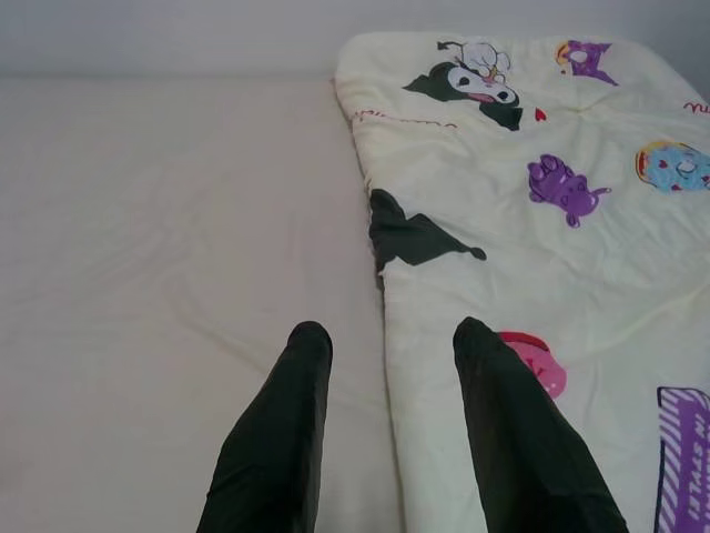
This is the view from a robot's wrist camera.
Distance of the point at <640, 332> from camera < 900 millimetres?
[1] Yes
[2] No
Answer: [1] Yes
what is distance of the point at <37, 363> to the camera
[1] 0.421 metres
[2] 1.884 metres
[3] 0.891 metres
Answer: [1] 0.421 metres
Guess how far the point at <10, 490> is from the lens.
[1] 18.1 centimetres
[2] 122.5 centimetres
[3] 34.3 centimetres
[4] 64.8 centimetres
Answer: [3] 34.3 centimetres
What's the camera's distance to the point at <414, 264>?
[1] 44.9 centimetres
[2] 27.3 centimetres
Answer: [1] 44.9 centimetres
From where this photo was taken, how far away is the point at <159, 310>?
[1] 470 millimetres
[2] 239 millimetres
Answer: [1] 470 millimetres
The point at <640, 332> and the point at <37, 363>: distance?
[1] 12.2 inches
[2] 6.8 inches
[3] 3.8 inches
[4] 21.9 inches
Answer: [4] 21.9 inches
